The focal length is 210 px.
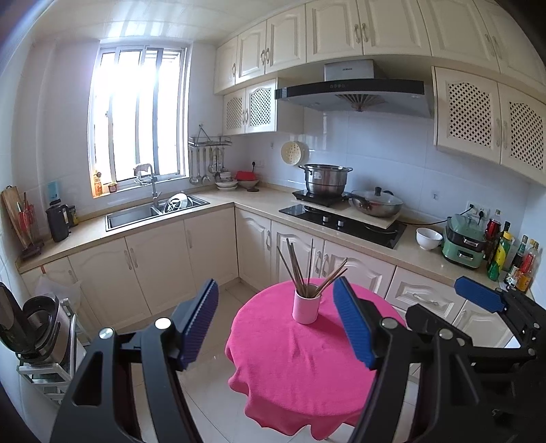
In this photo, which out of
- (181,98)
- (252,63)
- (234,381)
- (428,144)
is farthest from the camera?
(181,98)

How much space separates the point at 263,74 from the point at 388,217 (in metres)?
1.282

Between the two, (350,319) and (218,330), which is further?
(218,330)

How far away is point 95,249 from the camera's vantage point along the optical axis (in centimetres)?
88.9

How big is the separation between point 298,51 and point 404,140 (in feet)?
2.911

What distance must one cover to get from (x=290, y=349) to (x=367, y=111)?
1479 millimetres

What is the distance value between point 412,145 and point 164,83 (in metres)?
2.101

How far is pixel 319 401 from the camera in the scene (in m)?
0.354

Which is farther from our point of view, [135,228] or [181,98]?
[181,98]

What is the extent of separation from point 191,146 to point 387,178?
165.8 centimetres

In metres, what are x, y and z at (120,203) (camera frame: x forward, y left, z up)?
(1.397, 1.276, 0.212)

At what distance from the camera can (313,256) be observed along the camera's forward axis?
1176 millimetres

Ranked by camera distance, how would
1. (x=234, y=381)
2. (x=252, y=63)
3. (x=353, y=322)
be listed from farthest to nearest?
(x=252, y=63)
(x=234, y=381)
(x=353, y=322)

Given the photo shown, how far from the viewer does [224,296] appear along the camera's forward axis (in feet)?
5.596

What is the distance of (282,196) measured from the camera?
175.8 cm

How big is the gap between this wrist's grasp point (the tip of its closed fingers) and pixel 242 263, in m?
1.674

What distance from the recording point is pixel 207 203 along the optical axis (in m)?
1.516

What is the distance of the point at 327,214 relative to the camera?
1251mm

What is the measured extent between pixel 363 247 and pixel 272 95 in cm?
126.4

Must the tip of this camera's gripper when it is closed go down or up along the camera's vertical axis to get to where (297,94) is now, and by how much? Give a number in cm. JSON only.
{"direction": "up", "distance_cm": 80.5}

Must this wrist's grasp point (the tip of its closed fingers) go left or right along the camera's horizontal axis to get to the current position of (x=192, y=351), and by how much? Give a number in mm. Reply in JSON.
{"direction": "left", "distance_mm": 36}

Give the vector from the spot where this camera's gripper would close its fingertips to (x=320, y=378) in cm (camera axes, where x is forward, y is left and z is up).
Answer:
(29.0, -11.6, -34.1)

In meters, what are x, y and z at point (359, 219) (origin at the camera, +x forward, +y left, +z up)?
(1.045, -0.451, 0.048)

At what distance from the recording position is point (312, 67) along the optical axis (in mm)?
1019

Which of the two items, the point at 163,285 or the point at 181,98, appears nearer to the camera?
the point at 163,285

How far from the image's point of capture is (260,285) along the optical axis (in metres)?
1.657

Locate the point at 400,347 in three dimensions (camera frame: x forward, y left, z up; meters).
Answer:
(0.063, -0.050, -0.047)
